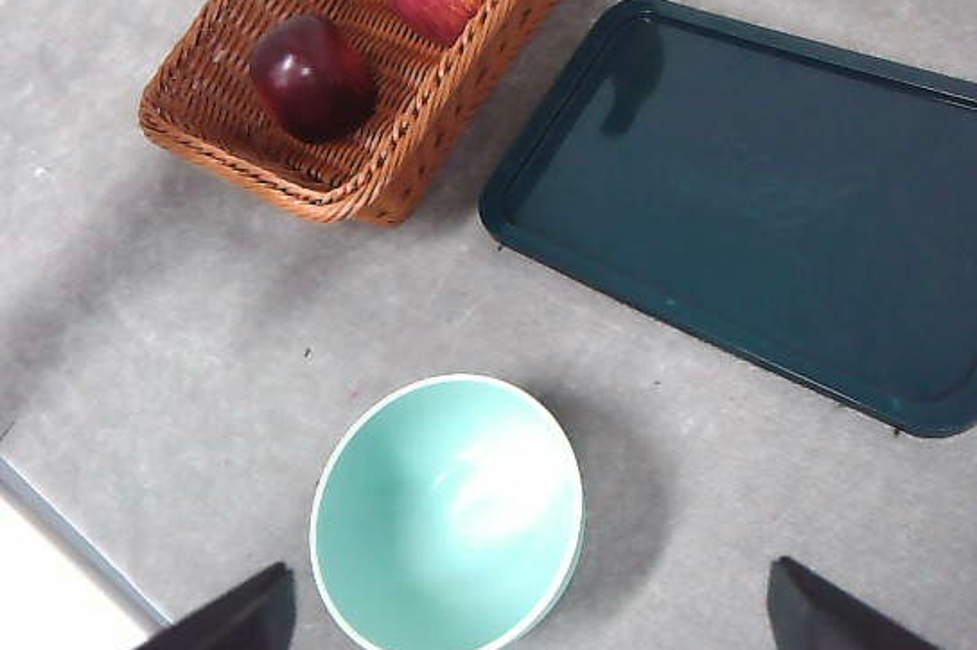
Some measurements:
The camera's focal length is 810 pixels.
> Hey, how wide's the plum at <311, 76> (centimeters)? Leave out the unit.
6.1
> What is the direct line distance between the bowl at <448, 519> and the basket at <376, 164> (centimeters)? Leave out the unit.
17.8
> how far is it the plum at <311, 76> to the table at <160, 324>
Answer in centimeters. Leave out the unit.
17.5
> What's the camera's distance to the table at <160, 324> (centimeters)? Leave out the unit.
49.3
